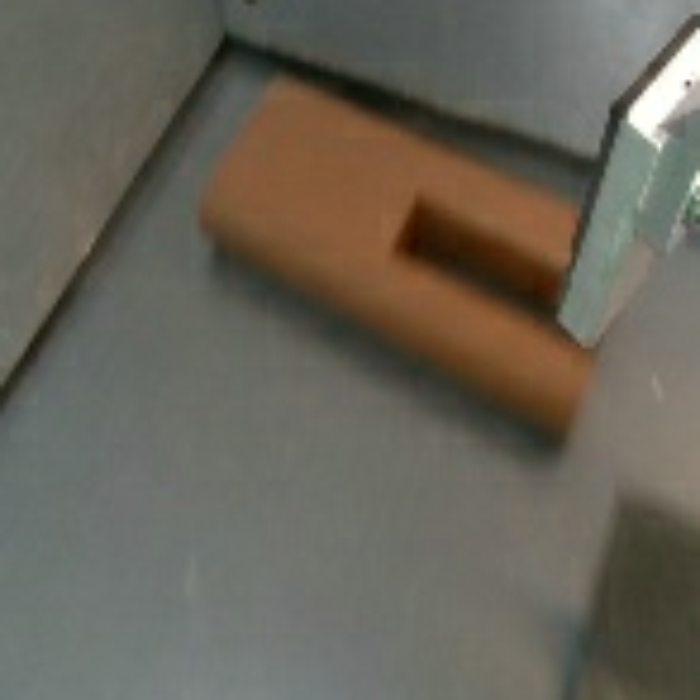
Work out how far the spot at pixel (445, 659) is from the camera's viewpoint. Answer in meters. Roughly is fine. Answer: approximately 0.23 m
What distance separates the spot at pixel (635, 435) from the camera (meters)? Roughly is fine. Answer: approximately 0.26 m
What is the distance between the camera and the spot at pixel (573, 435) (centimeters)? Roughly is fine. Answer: approximately 26 cm
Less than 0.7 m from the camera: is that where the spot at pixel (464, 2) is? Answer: yep
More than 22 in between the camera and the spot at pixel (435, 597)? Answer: nope
